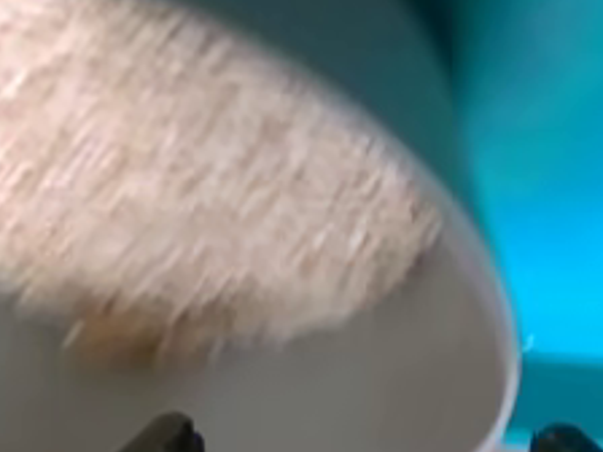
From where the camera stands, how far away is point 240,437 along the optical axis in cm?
15.8

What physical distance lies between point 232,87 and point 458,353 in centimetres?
5.4

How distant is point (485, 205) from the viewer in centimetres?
15.2

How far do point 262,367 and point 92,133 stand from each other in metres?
0.054

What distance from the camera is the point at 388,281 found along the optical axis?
0.149 metres

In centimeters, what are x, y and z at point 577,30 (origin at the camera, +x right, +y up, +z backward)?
(4.0, 2.8, -12.1)

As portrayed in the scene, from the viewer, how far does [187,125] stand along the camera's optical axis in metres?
0.128

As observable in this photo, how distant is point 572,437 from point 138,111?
75 millimetres

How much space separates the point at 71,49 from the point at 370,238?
0.177ft

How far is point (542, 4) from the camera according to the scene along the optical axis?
0.119m

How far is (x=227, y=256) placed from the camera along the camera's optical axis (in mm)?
150

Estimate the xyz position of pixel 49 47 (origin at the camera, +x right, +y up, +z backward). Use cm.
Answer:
(-3.5, 2.5, -12.4)

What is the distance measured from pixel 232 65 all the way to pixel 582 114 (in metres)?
0.055

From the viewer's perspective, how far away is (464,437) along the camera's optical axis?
0.438 feet

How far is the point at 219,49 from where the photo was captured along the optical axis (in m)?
0.118

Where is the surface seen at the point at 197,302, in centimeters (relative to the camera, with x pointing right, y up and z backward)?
(-1.8, -1.3, -16.1)

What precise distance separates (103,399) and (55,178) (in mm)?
46

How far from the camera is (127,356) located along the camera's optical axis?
16.8 centimetres
